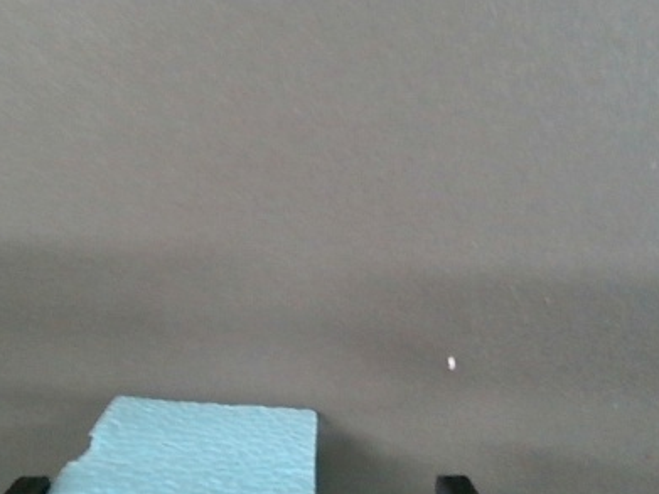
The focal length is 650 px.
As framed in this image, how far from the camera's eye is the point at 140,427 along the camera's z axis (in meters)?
0.162

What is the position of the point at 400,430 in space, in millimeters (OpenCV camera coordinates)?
(20, 51, 183)

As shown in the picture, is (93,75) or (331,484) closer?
(93,75)

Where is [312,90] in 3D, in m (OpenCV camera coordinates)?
(-0.005, -0.040, 0.166)

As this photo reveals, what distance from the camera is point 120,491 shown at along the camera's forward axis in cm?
13.5

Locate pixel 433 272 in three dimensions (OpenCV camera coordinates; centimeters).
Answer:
(2.7, 0.7, 17.6)

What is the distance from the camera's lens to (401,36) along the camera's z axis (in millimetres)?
165

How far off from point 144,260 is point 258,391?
4.8cm

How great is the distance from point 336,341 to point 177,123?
7.1cm

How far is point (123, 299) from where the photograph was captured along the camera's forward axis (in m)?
0.173

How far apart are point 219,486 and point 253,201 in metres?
0.071

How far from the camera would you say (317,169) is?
6.68 inches

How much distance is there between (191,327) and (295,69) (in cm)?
7.3

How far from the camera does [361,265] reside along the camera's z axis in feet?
0.573

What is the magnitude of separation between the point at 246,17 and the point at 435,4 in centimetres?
4.7

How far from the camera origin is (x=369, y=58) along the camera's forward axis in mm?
166

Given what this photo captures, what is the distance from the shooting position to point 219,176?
0.169 metres

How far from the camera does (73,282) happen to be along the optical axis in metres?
0.171

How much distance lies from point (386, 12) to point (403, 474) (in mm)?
124
